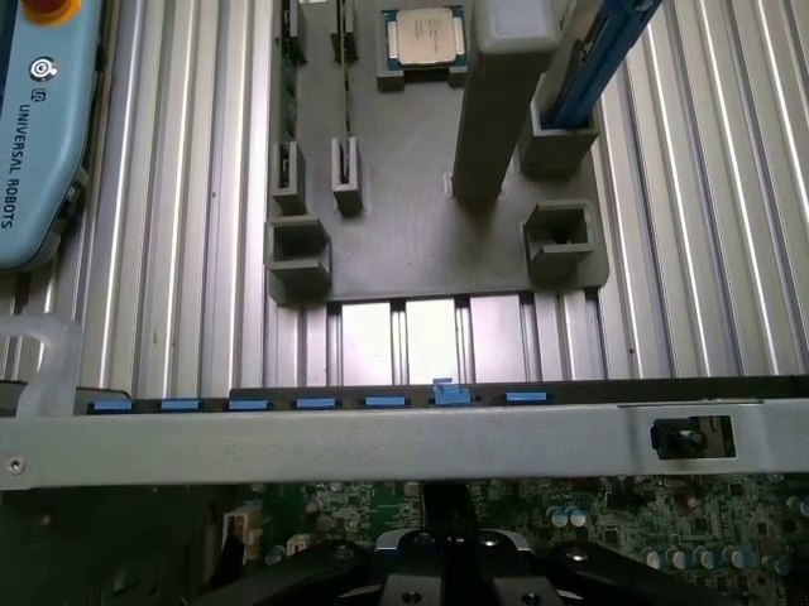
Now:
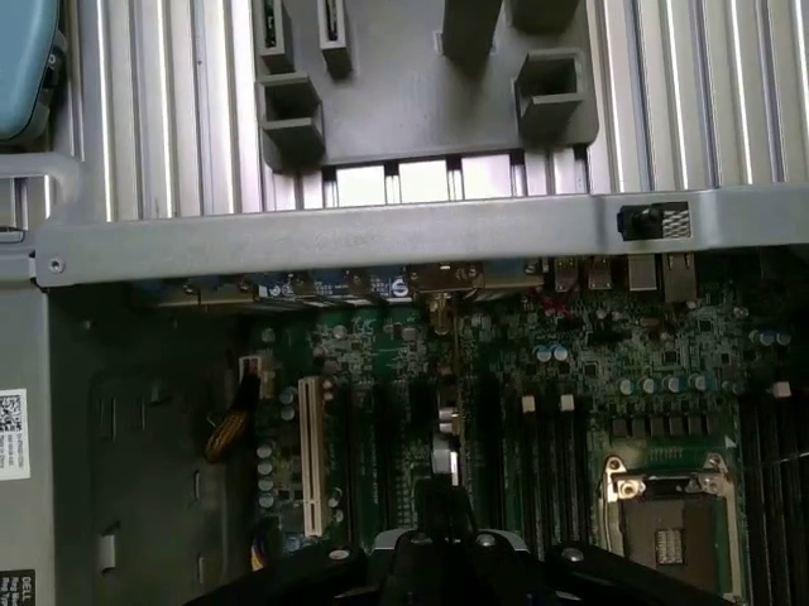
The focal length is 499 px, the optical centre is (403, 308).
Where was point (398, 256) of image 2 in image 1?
[406, 472]
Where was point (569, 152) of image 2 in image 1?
[580, 294]
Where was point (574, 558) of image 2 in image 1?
on the gripper
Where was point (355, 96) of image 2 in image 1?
[365, 233]
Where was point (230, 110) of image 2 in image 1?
[239, 242]
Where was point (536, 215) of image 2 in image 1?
[561, 428]
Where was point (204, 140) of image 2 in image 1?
[210, 271]
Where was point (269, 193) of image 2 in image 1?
[272, 326]
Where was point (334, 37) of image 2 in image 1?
[346, 180]
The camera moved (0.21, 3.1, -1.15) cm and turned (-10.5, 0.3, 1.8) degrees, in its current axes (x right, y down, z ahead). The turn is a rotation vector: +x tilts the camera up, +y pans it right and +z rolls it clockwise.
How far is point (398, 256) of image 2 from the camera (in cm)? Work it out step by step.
In image 1: (406, 472)
Lens distortion: small
Corrected for the turn = (406, 472) rotated by (10.5, -0.3, -1.8) degrees = (407, 375)
Parallax in y = 375 - 256 = 119 px
Pixels from centre = 375 - 308 = 67 px
Depth = (focal length · move down - pixels from centre · move ahead) / parallax = (499 · 3.1 - 67 · (-1.15)) / 119 = (1546.9 - (-77.05)) / 119 = 1623.95 / 119 = 13.6 cm
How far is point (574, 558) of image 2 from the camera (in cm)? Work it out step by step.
In image 1: it moves with the camera, so can't triangulate
Estimated depth ≈ 10.0 cm
